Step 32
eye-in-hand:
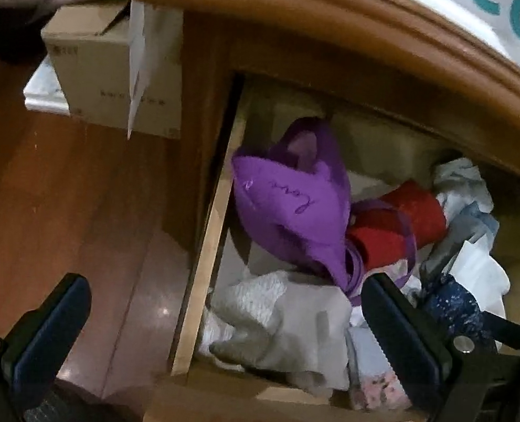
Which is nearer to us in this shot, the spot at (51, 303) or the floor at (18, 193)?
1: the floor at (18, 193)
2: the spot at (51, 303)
2: the spot at (51, 303)

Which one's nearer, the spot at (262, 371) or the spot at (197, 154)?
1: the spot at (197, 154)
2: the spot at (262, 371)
2: the spot at (262, 371)

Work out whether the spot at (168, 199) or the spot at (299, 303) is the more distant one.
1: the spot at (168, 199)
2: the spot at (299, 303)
1: the spot at (168, 199)

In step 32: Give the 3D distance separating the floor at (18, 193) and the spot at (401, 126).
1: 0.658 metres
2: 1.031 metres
1: 0.658 metres

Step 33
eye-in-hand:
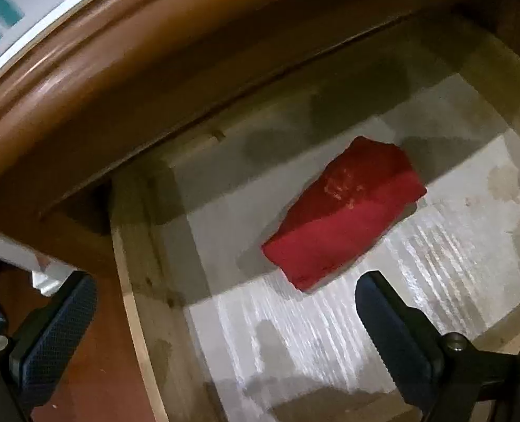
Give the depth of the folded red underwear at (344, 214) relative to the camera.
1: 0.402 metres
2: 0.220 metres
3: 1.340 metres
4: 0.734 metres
2: 0.220 metres

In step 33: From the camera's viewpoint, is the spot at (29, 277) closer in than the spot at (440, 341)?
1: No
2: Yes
1: No

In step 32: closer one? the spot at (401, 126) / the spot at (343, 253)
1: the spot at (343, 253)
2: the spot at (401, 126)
1: the spot at (343, 253)

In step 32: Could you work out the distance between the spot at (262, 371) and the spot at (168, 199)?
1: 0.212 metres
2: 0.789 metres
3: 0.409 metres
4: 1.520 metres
3: 0.409 metres

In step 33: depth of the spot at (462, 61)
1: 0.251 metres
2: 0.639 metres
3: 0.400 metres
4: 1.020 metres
1: 0.251 metres

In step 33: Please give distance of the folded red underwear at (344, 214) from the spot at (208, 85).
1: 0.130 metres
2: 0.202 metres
1: 0.130 metres

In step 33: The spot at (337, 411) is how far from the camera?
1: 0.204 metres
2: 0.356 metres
1: 0.204 metres

